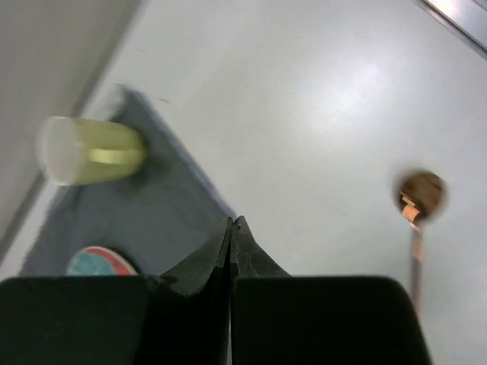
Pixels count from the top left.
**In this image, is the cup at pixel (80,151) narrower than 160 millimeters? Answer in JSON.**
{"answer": true}

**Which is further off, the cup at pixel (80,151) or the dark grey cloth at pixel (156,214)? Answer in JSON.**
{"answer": "dark grey cloth"}

